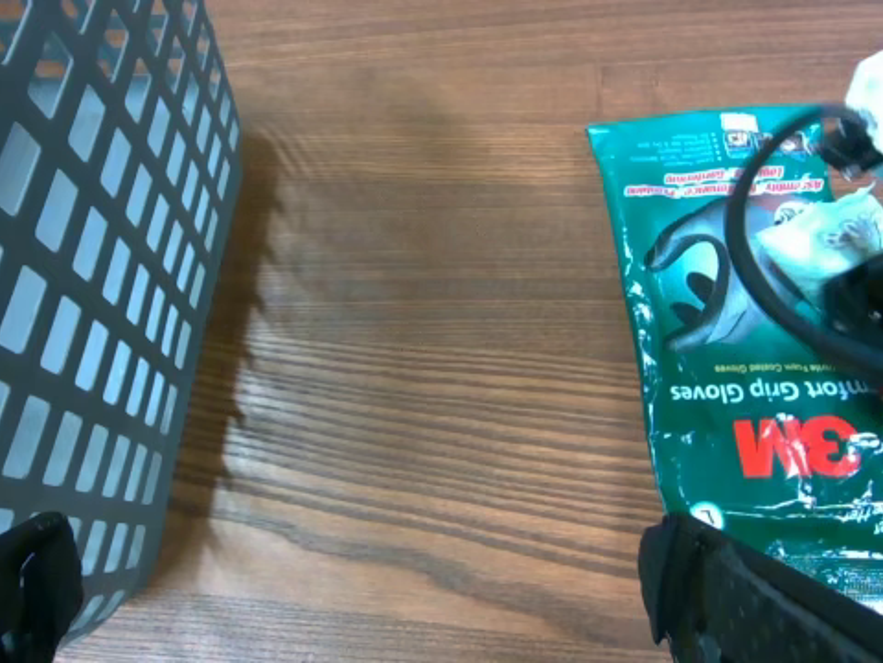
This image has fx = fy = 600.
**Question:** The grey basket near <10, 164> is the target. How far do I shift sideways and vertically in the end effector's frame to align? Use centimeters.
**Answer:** 10.7 centimeters left, 3.9 centimeters up

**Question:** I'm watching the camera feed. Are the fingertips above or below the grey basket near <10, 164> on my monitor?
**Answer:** below

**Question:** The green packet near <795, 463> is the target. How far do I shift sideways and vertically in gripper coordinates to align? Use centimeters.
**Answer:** 21.6 centimeters right, 11.9 centimeters down

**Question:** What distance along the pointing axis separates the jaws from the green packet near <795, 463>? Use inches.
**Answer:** ~6.7 inches

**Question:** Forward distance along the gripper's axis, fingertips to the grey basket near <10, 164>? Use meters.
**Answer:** ~0.110 meters

